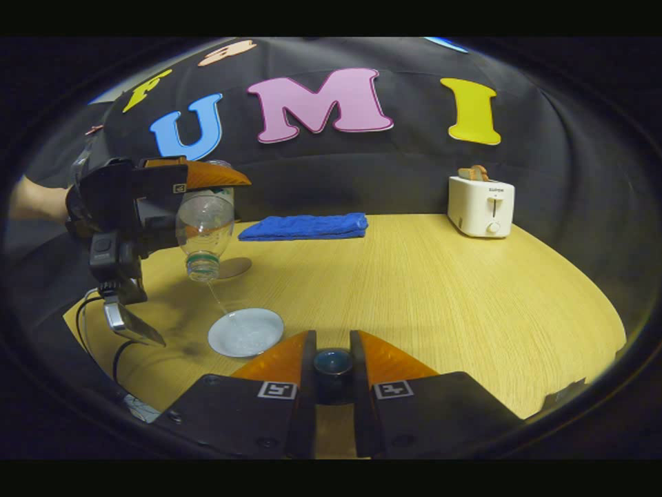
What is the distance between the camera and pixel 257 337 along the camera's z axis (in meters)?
0.24

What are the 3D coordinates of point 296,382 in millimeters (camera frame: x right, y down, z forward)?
(-15, 64, 77)

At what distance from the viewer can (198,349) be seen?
240 mm

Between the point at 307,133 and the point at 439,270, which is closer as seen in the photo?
the point at 439,270

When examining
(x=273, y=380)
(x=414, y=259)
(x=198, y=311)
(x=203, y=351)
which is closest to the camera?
(x=273, y=380)

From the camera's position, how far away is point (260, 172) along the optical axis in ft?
2.10

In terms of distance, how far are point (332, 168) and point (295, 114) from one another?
0.23 m

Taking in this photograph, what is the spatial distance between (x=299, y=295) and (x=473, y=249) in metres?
0.40

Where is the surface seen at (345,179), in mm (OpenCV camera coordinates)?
(45, -240, 639)

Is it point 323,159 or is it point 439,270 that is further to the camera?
point 323,159

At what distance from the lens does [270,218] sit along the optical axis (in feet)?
2.38

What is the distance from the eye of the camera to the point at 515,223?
57.1 cm

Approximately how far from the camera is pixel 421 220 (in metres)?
0.63

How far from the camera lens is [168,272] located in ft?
1.59

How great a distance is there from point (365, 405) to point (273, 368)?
48 mm

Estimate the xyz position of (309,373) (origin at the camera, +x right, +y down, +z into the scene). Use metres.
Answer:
(-0.010, 0.065, 0.086)

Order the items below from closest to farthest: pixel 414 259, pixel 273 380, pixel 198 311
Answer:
pixel 273 380 → pixel 198 311 → pixel 414 259

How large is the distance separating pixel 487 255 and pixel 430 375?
442 mm

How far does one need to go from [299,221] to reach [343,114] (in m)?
0.40

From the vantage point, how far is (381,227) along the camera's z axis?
2.009ft

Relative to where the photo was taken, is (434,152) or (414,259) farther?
(434,152)

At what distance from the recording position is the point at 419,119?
0.49m

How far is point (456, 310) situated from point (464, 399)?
0.26 metres
